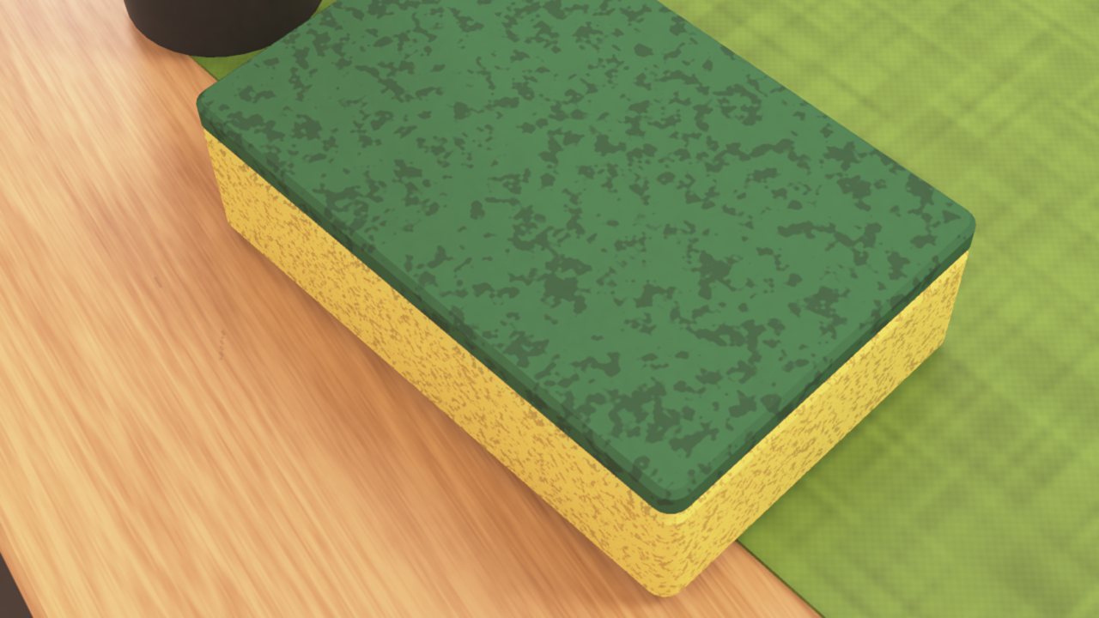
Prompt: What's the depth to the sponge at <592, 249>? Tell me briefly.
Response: It's 263 millimetres away.

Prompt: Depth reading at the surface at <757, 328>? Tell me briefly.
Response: It's roughly 254 millimetres from the lens.

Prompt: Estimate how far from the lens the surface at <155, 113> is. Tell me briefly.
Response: It's roughly 326 millimetres from the lens.

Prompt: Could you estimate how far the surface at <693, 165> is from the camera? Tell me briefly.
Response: Roughly 272 millimetres from the viewpoint.

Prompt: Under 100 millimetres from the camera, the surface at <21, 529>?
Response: No.

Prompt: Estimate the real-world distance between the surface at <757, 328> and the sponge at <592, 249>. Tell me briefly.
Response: I get 28 millimetres.

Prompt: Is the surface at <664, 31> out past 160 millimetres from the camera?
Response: Yes.

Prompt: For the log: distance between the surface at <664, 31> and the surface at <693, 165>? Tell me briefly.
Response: The distance is about 29 millimetres.

